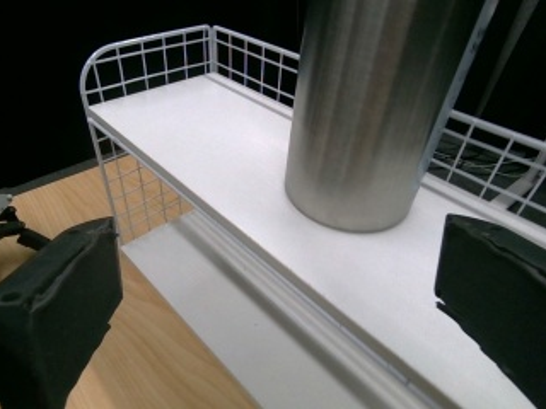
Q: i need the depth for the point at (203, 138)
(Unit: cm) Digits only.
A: 31.0
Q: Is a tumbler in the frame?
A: yes
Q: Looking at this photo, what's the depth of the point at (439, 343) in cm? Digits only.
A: 18.1
